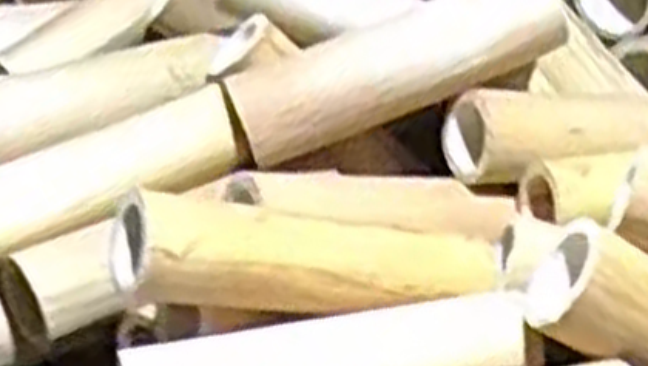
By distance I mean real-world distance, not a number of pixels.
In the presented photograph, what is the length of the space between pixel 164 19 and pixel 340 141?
8.25 inches

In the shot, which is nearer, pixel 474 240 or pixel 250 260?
pixel 250 260

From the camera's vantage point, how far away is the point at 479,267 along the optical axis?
0.589 metres

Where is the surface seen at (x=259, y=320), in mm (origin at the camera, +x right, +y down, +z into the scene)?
(-28, 60, 538)

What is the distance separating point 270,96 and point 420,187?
9.1cm

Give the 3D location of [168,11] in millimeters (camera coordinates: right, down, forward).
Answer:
(-99, -110, 806)

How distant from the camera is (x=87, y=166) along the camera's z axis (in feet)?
2.059

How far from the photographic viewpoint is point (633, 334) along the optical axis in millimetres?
509

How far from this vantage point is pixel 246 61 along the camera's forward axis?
671 mm

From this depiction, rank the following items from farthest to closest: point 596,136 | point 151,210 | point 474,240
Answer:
point 596,136 → point 474,240 → point 151,210

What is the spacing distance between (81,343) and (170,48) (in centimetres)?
18.1

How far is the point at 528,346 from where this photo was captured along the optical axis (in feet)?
1.755

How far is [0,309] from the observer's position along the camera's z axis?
2.062ft

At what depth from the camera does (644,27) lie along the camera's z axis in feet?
2.512

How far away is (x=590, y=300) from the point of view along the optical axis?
1.650ft

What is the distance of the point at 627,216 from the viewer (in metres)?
0.593

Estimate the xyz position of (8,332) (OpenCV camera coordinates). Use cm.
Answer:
(-15.6, 7.4, 62.3)

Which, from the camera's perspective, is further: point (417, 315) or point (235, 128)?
point (235, 128)

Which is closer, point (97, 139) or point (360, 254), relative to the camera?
point (360, 254)

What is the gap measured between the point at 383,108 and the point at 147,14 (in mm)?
239

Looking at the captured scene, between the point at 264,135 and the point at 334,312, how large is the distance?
0.408 ft

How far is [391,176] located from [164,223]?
0.591 feet

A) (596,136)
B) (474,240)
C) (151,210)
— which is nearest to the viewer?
(151,210)
